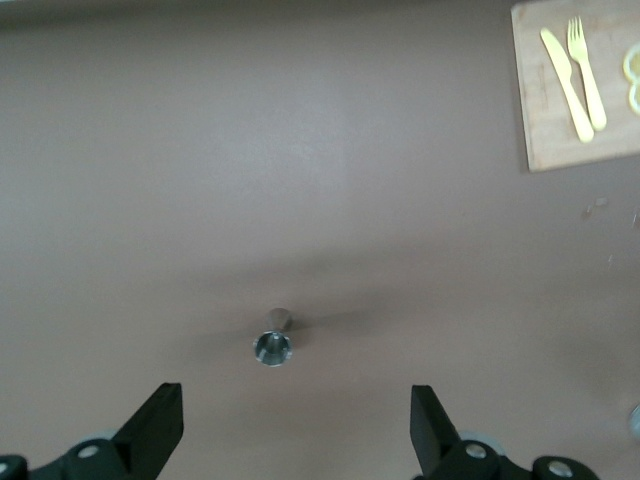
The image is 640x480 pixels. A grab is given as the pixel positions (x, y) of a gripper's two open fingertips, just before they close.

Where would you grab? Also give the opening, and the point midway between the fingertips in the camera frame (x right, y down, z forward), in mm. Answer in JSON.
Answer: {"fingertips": [[250, 337], [297, 345]], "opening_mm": 67, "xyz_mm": [-69, 136, 539]}

